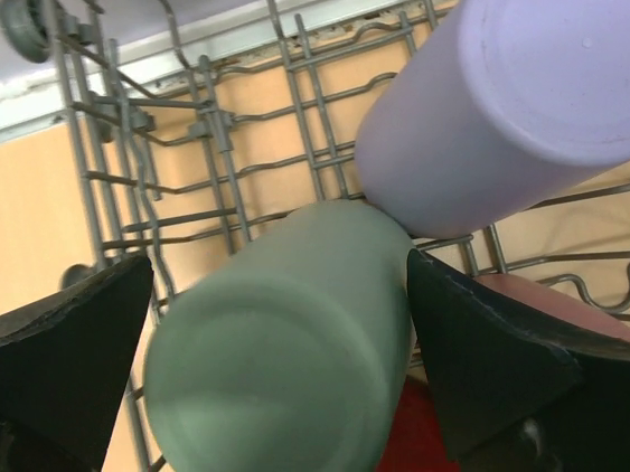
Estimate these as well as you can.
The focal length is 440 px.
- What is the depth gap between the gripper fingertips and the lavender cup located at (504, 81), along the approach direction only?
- 11 millimeters
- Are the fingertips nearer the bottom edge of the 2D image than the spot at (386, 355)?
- no
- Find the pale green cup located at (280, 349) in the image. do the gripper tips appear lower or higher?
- higher
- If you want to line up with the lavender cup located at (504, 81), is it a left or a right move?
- right
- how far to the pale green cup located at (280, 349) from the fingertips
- 52 millimeters
